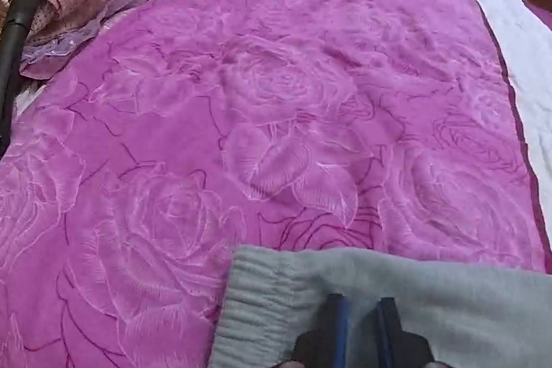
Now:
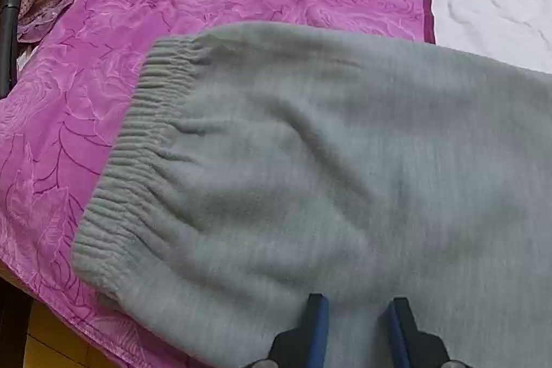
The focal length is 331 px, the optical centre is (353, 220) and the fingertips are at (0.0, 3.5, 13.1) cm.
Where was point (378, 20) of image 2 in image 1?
[487, 184]
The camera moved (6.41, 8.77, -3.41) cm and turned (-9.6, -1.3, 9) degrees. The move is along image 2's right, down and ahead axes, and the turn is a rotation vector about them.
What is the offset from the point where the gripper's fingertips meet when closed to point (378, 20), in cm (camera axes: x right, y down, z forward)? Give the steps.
In image 1: (487, 184)
Lens distortion: large, but it mostly cancels out here
With the camera's turn undone = (487, 184) rotated by (9.6, 1.3, -9) degrees = (489, 103)
Parallax in x = 489 - 378 = 111 px
Pixels from centre = 489 - 353 = 136 px
Depth = (focal length * move right - pixels from centre * move ahead) / parallax = (331 * 6.41 - 136 * (-3.41)) / 111 = (2121.71 - (-463.76)) / 111 = 2585.47 / 111 = 23.3 cm
Right of the camera ≈ 2.0 cm
Down from the camera ≈ -16.3 cm
From the fingertips = (right, down, depth) - fingertips = (2.0, -16.3, 23.3) - (0.0, 3.5, 13.1) = (2.0, -19.8, 10.2) cm
Is that point where the fingertips would close? no
